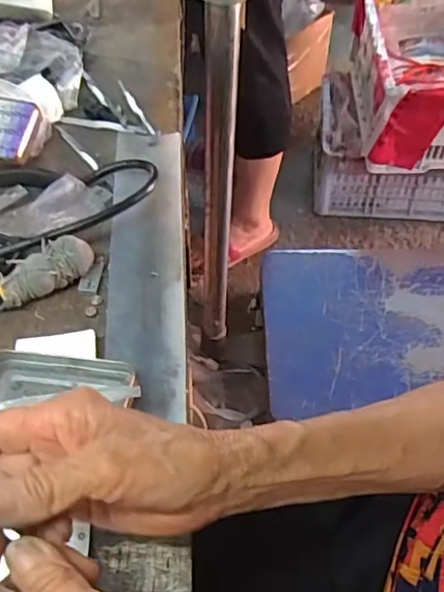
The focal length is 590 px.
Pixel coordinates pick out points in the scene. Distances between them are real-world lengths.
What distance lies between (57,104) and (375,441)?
1.393 ft

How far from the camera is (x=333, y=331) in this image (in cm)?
108.9

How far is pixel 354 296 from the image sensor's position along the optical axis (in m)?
1.152

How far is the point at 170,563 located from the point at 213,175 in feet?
2.114

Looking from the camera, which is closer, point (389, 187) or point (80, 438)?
point (80, 438)

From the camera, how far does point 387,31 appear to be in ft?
5.122

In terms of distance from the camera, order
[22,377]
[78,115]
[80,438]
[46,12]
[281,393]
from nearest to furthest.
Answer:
1. [80,438]
2. [22,377]
3. [78,115]
4. [46,12]
5. [281,393]

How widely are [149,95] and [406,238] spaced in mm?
999

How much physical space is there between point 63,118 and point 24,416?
0.376m

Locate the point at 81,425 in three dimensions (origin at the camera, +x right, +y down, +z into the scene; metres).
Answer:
(-0.060, 0.055, 0.244)

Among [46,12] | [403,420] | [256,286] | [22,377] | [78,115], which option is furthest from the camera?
[256,286]

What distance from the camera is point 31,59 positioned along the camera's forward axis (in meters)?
0.573

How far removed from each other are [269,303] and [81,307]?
76.9 cm

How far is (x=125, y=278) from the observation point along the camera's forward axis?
423mm

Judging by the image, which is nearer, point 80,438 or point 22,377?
point 80,438

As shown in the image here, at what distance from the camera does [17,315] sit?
40.3 cm

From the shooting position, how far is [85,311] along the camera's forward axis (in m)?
0.408

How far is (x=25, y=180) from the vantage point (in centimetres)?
49.5

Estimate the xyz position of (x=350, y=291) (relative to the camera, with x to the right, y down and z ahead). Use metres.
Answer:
(0.241, -0.001, 1.158)

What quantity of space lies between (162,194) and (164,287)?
0.095 metres

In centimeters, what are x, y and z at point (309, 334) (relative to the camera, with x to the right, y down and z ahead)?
(15.8, 7.4, 108.7)

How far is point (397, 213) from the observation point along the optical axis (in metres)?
1.484

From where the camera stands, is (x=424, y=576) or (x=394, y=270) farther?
(x=394, y=270)
